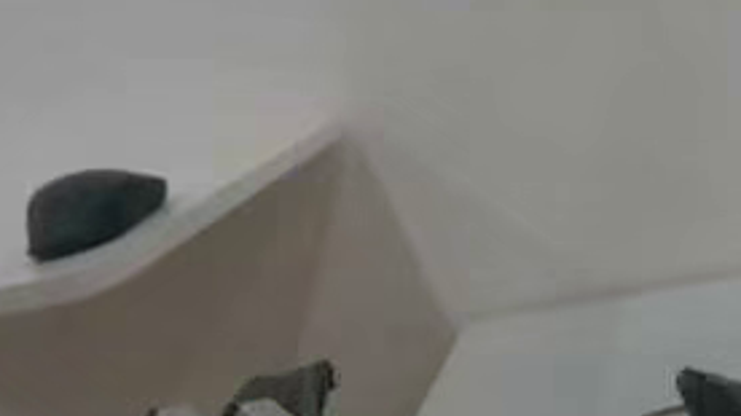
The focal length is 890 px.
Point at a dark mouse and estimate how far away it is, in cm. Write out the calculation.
Pixel: (89, 202)
Edges: (28, 225), (164, 191)
Span in pixels = √((164 - 28)² + (225 - 191)²) = 140 px
Real span ≈ 8.5 cm
Distance = focal length · real span / span in pixels = 890 · 8.5 / 140 = 54.0 cm
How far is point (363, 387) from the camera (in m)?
0.858
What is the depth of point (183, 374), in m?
0.908
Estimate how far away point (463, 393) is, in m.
0.666
